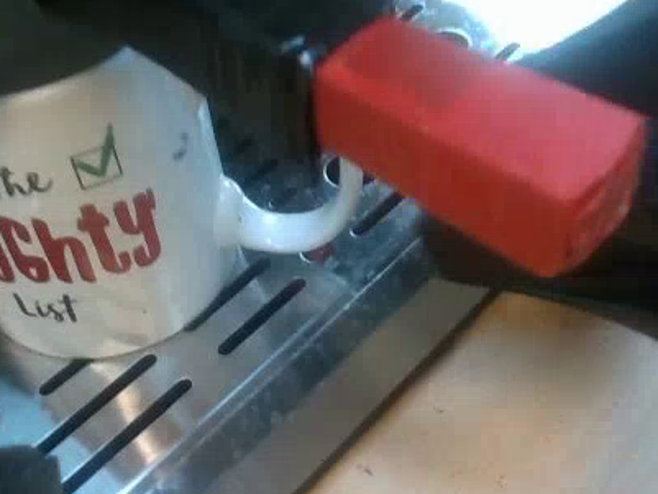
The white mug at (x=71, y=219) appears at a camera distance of 10.0 inches.
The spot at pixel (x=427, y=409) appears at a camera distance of 13.3 inches.
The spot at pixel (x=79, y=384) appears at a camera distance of 11.4 inches.
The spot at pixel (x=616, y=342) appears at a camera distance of 13.7 inches.
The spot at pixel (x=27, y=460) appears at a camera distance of 4.3 inches.
